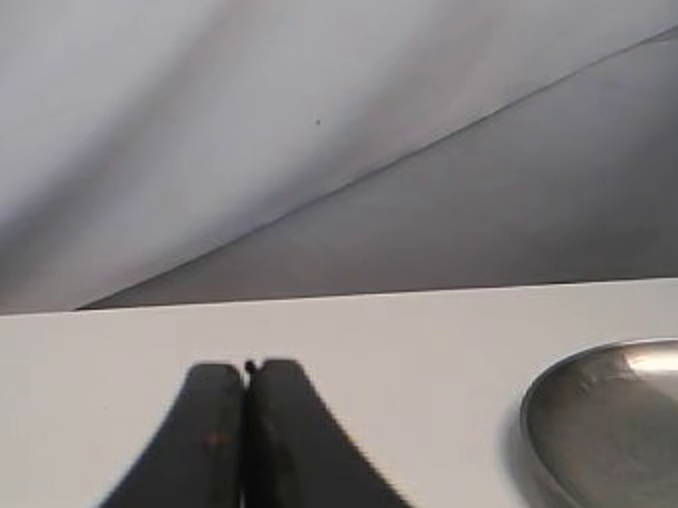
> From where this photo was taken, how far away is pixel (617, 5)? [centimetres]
72.2 cm
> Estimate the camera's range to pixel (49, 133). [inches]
26.1 in
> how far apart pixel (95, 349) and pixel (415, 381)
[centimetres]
17.3 cm
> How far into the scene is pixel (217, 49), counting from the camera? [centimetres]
66.9 cm
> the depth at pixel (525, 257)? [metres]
0.803 m
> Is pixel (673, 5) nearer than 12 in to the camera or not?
No
